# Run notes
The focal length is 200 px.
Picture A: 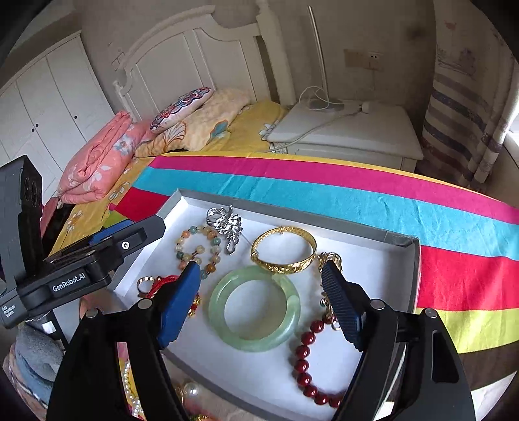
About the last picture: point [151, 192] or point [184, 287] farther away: point [151, 192]
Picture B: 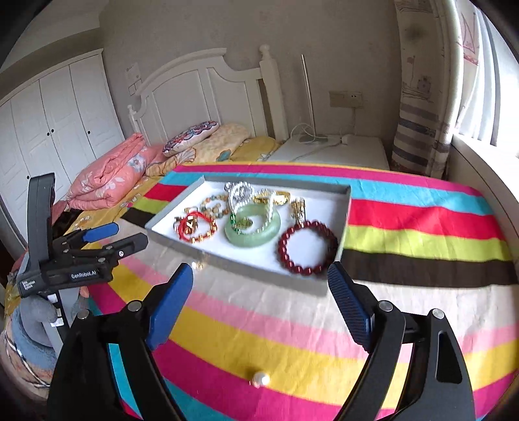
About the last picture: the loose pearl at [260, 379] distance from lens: 4.8 in
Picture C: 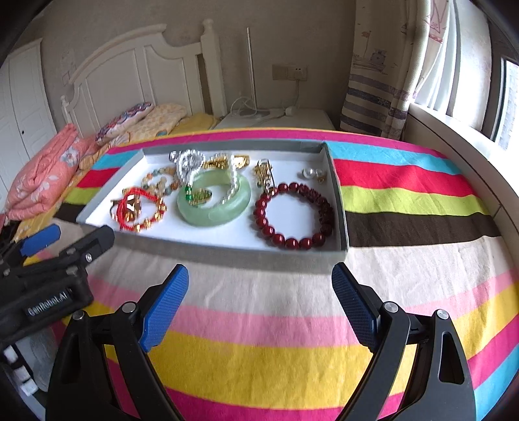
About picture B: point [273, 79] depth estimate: 34.8 in
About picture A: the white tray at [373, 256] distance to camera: 6.4 in
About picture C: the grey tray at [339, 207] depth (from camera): 6.2 in
